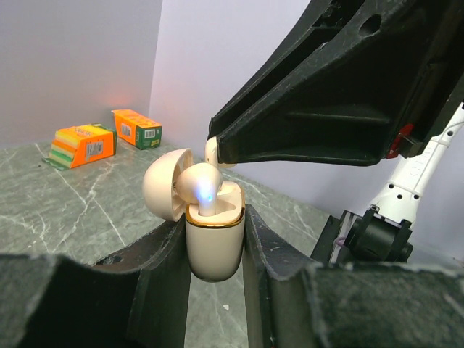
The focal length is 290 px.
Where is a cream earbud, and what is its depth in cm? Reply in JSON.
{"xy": [197, 185], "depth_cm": 10.2}
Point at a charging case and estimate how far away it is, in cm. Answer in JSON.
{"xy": [214, 237], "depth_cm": 9.8}
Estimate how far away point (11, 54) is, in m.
0.599
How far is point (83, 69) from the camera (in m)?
0.744
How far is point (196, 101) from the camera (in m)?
0.888
